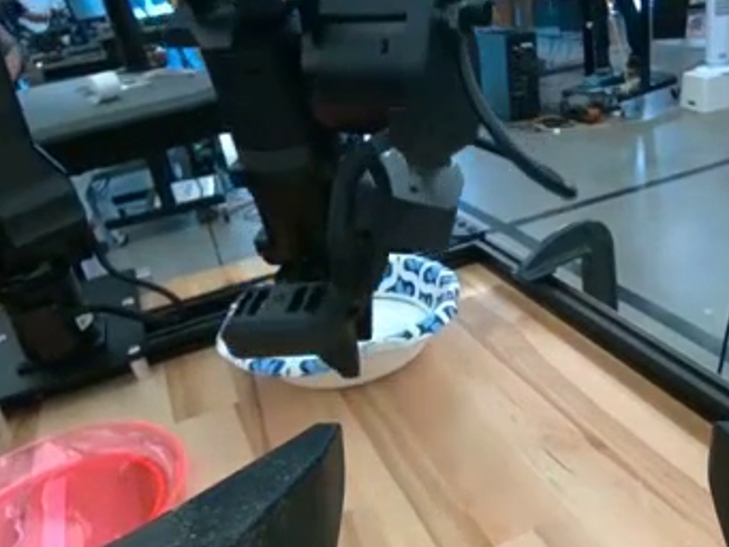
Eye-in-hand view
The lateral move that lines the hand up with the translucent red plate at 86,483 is 25.3cm left.
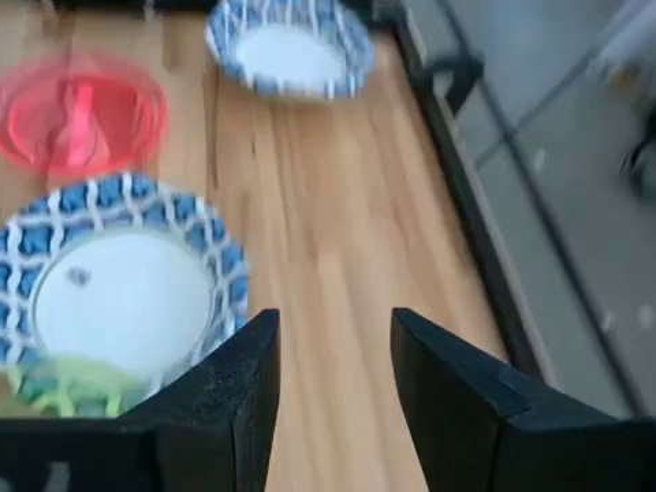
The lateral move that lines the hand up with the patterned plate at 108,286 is 15.9cm left.
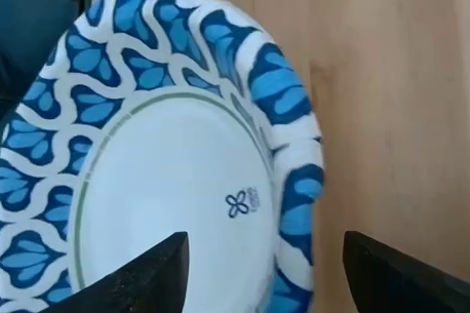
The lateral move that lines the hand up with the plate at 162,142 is 4.6cm left.
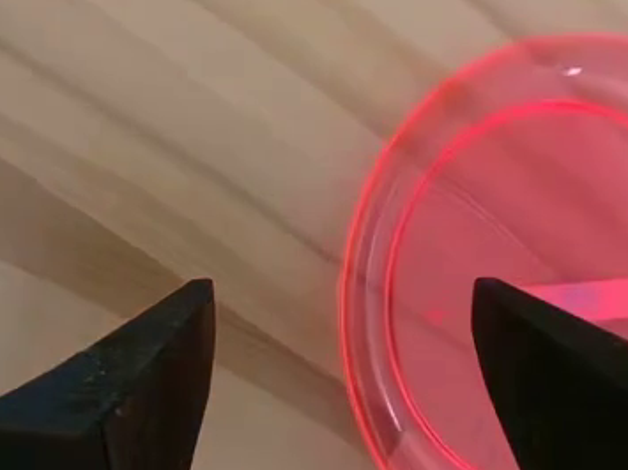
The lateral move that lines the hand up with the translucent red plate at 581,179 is 7.6cm right.
